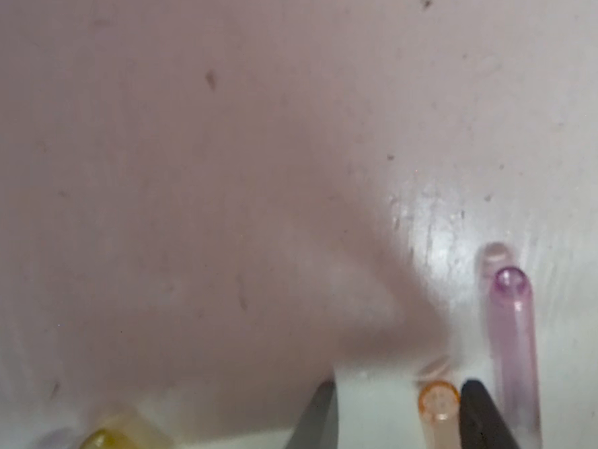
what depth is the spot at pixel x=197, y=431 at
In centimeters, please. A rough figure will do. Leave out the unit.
10
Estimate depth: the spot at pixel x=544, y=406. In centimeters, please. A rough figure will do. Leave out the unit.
11
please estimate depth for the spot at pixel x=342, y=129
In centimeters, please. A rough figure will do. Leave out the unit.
8
